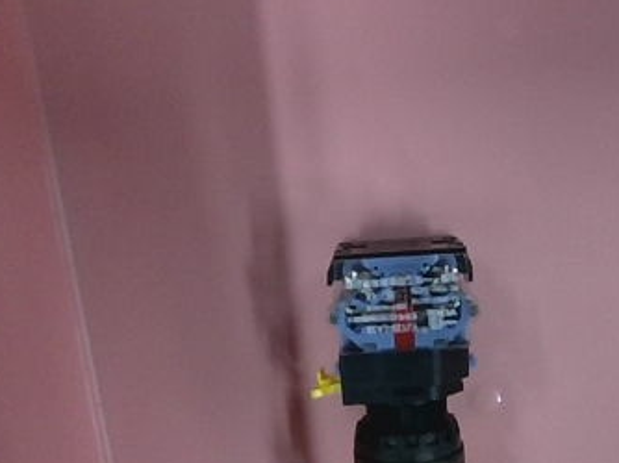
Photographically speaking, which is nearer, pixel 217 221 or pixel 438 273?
pixel 438 273

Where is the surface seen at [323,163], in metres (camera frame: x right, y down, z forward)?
(0.004, -0.018, 0.231)

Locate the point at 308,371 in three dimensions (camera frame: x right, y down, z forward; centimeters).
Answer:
(0.0, 3.9, 24.0)

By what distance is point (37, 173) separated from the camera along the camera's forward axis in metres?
0.230

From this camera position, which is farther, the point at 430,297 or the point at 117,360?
the point at 117,360

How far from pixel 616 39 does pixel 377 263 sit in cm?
8.6

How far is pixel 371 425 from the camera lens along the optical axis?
214 mm

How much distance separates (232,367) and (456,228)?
0.073 meters

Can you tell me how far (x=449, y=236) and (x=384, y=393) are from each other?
5.0cm

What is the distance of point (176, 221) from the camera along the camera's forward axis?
0.770 ft

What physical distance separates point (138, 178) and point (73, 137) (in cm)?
1.9

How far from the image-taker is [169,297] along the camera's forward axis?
238 mm

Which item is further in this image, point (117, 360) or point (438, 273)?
point (117, 360)

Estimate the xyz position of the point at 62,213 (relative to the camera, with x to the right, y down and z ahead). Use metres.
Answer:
(-0.066, -0.004, 0.235)

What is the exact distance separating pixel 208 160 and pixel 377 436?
0.085m

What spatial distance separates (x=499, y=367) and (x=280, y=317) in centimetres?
6.3

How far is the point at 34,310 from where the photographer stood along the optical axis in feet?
0.715

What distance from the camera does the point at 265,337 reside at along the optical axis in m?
0.239

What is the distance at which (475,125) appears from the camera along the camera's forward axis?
0.228 m

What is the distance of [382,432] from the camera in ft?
0.694

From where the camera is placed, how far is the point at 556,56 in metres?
0.224
